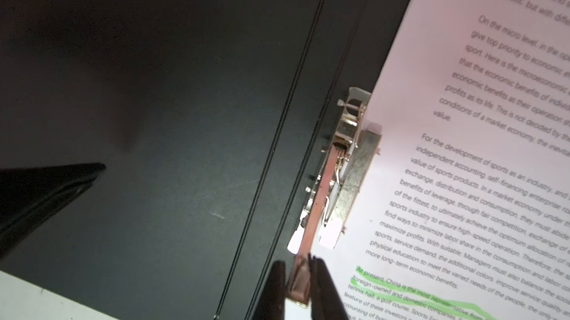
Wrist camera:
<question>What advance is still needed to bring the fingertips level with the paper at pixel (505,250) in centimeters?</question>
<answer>4.0 centimeters</answer>
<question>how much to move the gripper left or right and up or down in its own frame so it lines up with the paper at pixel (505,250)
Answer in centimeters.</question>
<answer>right by 12.3 centimeters and down by 3.9 centimeters</answer>
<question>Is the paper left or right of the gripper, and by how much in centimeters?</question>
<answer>right by 12.3 centimeters</answer>
